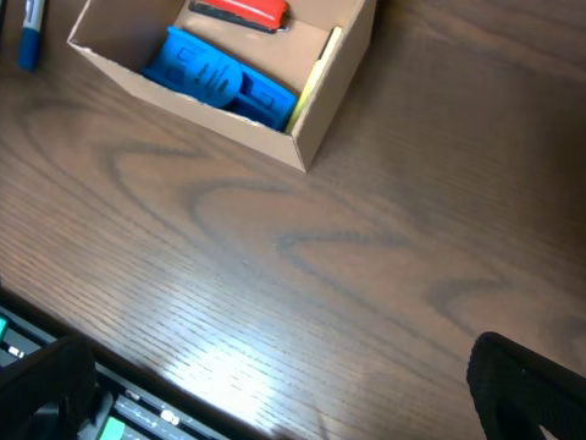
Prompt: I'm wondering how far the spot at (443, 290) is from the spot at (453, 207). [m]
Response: 0.070

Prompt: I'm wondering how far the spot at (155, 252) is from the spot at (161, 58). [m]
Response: 0.180

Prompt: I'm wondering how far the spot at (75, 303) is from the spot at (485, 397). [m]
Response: 0.375

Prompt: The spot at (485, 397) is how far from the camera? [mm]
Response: 88

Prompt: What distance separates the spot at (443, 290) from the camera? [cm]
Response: 33.2

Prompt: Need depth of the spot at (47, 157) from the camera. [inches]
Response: 15.2

